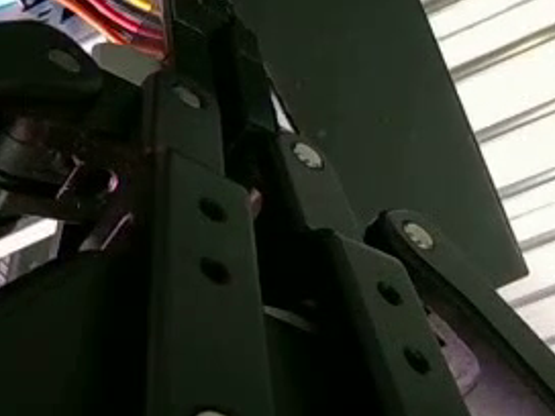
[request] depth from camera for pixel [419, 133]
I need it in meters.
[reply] 0.196 m
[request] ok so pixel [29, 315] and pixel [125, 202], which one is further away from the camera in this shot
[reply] Pixel [125, 202]
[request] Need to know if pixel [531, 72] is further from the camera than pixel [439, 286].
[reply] Yes
